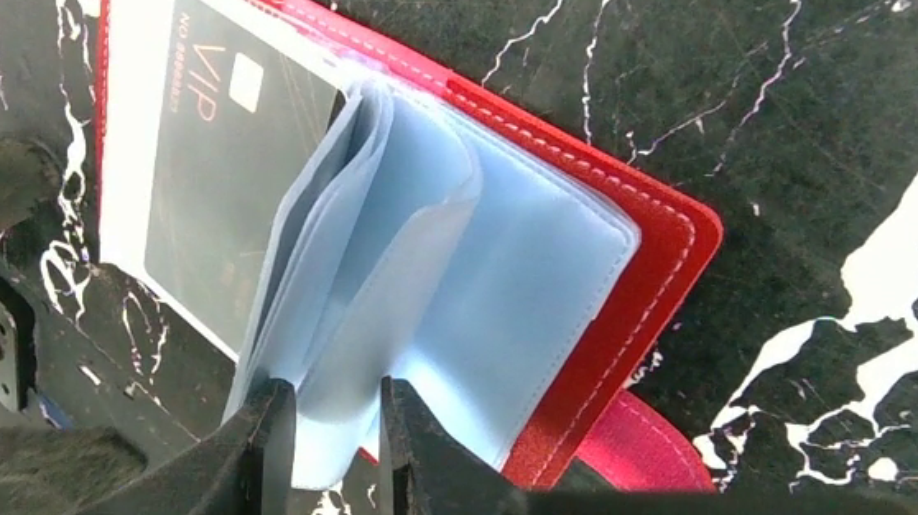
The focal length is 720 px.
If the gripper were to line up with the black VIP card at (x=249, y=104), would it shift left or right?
Left!

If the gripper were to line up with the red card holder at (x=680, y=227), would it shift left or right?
Right!

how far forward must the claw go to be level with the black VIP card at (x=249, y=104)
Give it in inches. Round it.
2 in from the fingertips.

